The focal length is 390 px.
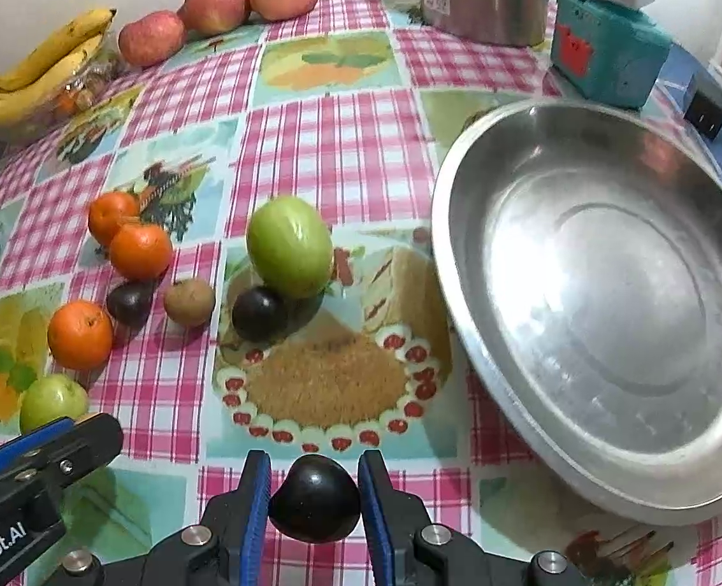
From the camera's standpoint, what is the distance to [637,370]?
15.5 centimetres

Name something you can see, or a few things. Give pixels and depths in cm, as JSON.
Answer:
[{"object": "dark plum", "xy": [315, 507], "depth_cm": 9.5}]

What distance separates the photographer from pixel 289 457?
153mm

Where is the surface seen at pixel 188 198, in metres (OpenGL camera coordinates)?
(-0.109, 0.065, -0.231)

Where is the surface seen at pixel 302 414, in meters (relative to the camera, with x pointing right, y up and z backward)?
(-0.025, -0.053, -0.162)

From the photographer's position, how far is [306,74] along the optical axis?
0.913 ft

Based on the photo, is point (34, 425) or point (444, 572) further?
point (34, 425)

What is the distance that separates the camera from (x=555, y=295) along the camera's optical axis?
17.6 centimetres

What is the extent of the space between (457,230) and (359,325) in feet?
0.204

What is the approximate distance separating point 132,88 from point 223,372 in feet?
1.183

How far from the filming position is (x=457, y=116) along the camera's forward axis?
239mm

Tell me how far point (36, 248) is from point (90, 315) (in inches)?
6.09

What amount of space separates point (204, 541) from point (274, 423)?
9.8 cm

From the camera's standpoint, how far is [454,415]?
0.156 meters

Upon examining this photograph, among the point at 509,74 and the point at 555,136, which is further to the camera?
the point at 509,74

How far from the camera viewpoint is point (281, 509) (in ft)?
0.314

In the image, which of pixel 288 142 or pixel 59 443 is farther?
pixel 288 142

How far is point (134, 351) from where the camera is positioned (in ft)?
0.607
